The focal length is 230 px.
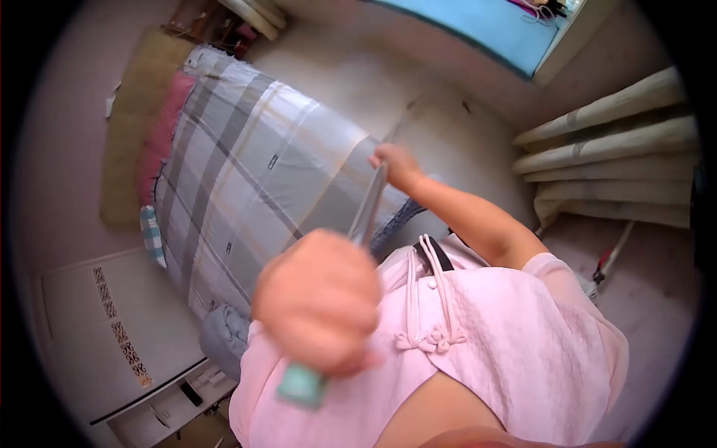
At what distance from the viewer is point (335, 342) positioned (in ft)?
0.293

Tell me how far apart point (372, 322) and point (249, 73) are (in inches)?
53.55

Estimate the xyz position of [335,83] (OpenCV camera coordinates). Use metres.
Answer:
(-0.170, -0.924, 1.379)

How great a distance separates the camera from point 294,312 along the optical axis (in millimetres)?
100

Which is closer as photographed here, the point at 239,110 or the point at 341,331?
the point at 341,331

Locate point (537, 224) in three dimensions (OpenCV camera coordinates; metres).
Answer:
(0.911, 0.037, 0.913)

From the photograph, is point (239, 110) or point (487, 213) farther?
point (239, 110)

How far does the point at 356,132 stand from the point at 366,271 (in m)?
0.759

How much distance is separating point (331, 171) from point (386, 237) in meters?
0.315

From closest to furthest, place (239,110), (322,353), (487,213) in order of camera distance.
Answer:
(322,353) < (487,213) < (239,110)

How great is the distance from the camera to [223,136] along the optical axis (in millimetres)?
1066

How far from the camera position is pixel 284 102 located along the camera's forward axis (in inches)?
35.83

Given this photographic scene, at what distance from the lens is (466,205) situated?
35.6 centimetres

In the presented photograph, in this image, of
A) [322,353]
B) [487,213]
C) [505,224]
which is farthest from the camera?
[487,213]

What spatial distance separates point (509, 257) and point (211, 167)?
4.666 feet

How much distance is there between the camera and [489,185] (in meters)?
1.186

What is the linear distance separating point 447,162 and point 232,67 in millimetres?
1449

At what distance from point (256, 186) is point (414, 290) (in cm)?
96.3

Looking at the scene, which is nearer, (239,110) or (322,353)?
(322,353)

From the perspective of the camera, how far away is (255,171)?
3.240 feet

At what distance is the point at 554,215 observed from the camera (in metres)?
0.859

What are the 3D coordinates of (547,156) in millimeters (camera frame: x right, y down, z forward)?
(743, -241, 657)

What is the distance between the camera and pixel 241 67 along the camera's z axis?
99.2cm
